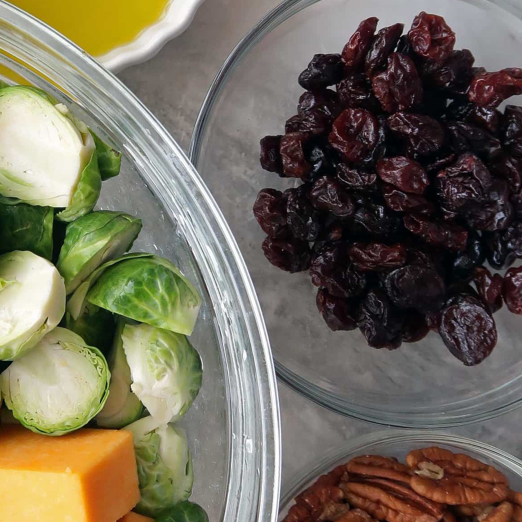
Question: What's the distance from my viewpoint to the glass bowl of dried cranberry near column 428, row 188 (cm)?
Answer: 34 centimetres

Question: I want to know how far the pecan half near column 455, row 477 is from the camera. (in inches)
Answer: 14 inches

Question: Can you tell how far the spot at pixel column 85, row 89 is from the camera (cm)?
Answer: 32 centimetres

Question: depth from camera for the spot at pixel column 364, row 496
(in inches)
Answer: 14 inches

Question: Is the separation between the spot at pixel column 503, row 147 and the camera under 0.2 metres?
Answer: No

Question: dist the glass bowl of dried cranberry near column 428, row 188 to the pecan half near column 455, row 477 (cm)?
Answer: 8 centimetres

